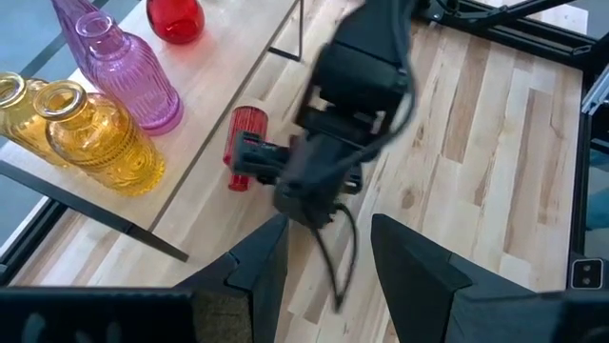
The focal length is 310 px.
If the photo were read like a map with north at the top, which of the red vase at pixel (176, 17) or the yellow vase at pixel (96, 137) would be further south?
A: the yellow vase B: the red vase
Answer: A
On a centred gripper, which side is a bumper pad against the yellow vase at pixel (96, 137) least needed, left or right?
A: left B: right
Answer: B
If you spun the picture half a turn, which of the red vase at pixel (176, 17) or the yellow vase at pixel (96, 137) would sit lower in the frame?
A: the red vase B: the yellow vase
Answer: A
